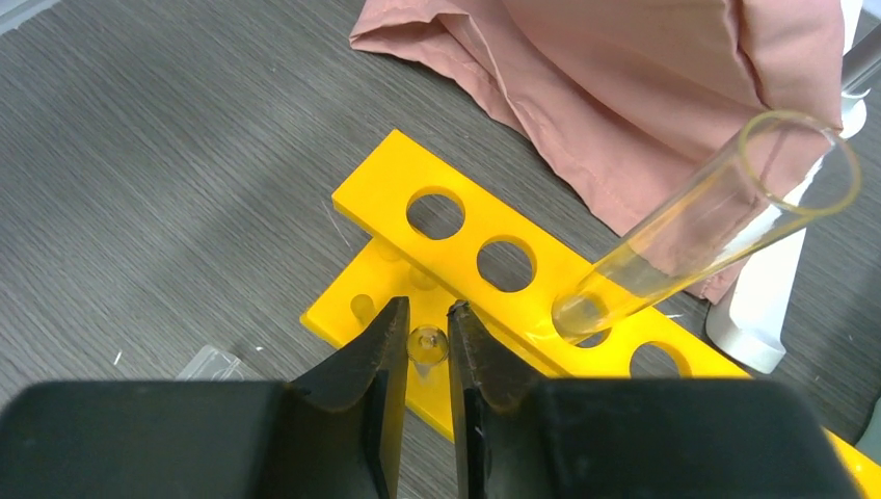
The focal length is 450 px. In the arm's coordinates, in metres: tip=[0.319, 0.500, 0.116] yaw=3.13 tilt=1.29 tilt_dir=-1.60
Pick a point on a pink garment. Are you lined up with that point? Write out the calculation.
Pink garment: pixel (629, 80)
Going straight down, the gripper lands at: (415, 361)
Offset right in the picture ≈ 0.109 m
Offset up in the picture ≈ 0.138 m
Picture right, in the arm's axes = (cos(yaw), sin(yaw)) = (cos(3.13), sin(3.13)) = (-1.000, 0.012)
Picture up, in the arm's axes = (-sin(yaw), cos(yaw)) = (-0.012, -1.000)
Move = offset right × picture right + offset up × picture up = 0.109 × (-1.000, 0.012) + 0.138 × (-0.012, -1.000) = (-0.111, -0.137) m
Goal = tip + move = (0.319, 0.500) + (-0.111, -0.137) = (0.208, 0.363) m
Length of the move = √((-0.111)² + (-0.137)²) = 0.176 m
Lined up (within 0.02 m)? 0.176 ≥ 0.02, so no
